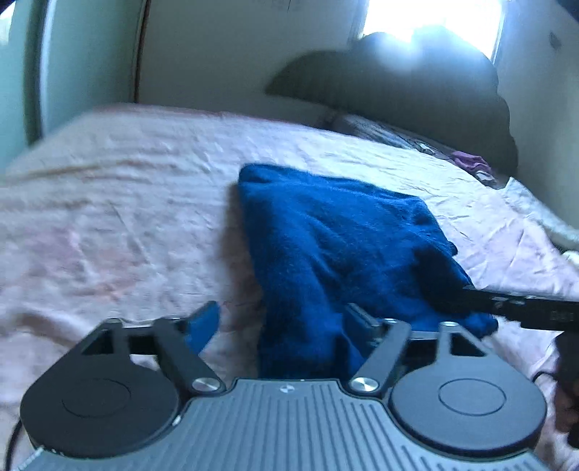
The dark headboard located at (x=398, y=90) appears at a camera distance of 1.29 metres.
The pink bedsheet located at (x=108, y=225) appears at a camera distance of 0.21 metres.
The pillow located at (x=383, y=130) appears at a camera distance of 1.03 metres.
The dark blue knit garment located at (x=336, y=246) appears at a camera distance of 0.20 metres.
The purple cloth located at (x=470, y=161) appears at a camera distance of 1.05 metres.
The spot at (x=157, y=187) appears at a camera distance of 0.28 metres.
